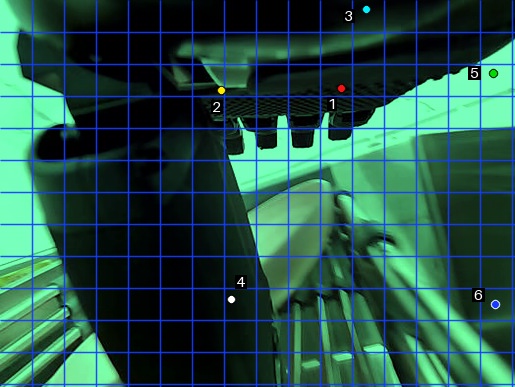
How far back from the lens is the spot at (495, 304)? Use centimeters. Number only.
18.9
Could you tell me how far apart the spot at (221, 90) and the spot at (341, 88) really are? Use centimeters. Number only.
2.6
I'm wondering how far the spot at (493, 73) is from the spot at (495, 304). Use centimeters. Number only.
31.5
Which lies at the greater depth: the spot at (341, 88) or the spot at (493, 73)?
spot at (493, 73)
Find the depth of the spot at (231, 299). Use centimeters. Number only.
5.4
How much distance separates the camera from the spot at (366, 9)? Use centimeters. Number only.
4.5
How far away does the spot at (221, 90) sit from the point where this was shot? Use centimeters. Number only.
6.4
